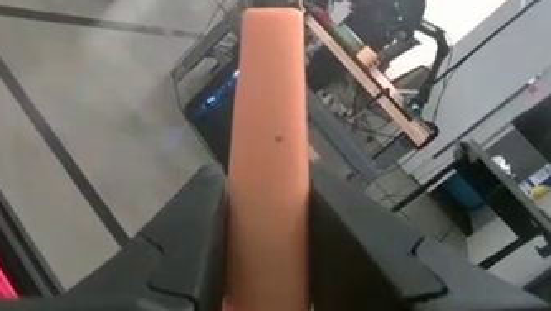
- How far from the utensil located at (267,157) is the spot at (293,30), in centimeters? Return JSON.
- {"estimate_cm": 2.6}
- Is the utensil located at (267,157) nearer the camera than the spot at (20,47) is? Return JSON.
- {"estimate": true}
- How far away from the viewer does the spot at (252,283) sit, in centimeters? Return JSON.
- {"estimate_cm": 8.9}
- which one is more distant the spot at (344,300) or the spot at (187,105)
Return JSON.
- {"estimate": "spot at (187,105)"}
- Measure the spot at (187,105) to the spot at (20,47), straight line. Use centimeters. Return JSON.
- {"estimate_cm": 110.2}
